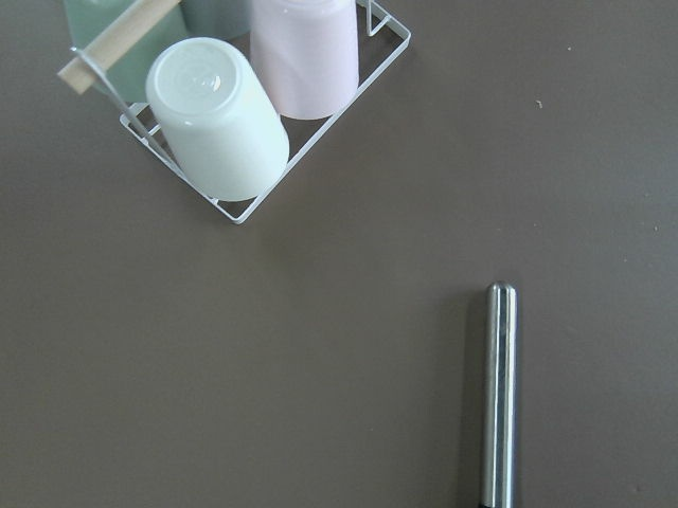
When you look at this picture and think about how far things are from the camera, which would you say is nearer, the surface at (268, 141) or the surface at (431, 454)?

surface at (268, 141)

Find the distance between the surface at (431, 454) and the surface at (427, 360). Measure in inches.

2.9

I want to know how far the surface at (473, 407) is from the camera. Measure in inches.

15.6

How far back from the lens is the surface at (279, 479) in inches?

15.0

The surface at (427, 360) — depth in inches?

15.8

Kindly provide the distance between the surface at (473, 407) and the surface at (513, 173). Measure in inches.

8.0

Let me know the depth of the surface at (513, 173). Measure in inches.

16.9

